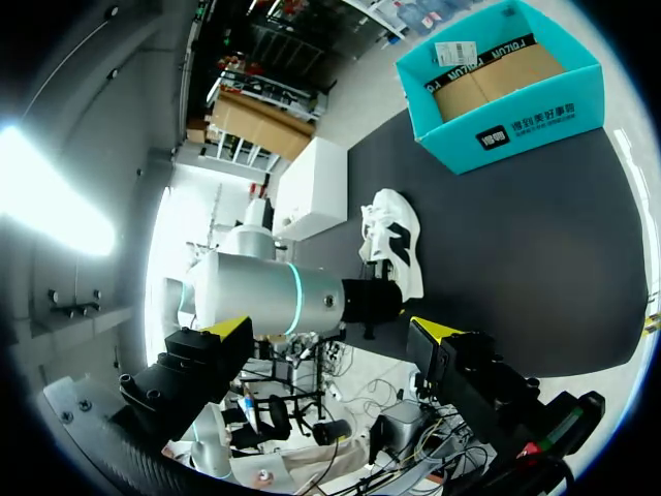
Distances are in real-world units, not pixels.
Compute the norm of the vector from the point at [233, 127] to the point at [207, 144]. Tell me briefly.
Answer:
~1.97 metres
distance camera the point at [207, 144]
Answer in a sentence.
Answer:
The camera is 4.42 metres from the point at [207, 144].
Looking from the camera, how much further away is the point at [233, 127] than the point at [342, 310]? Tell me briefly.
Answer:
By about 2.85 metres.
